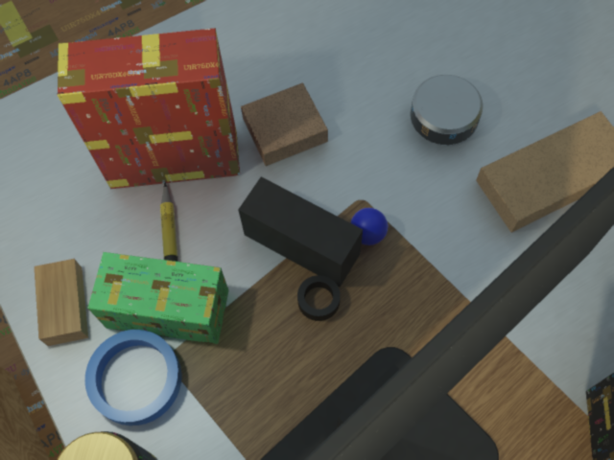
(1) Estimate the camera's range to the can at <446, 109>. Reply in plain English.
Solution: Its depth is about 91.8cm.
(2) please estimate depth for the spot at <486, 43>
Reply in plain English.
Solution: I'd say 99.8cm.
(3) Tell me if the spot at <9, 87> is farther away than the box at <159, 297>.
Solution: Yes.
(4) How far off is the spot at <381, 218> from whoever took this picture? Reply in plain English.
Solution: The camera is 85.7cm from the spot at <381, 218>.
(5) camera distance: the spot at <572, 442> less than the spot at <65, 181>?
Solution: Yes.
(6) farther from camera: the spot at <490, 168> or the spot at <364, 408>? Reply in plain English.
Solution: Farther: the spot at <490, 168>
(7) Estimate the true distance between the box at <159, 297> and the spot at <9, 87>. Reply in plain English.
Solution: Estimated: 143.5cm.
